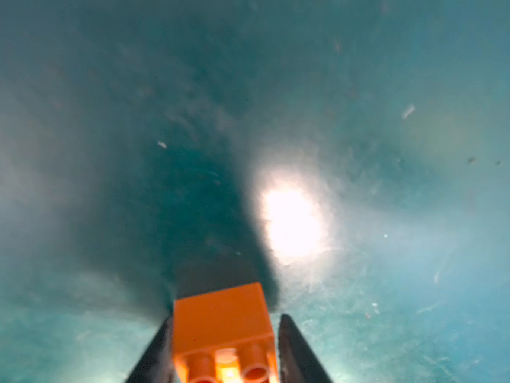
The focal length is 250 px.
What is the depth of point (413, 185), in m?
0.08
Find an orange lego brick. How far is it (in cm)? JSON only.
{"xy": [223, 332], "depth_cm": 7.9}
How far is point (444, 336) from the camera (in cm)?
12.5
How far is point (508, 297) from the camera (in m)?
0.12
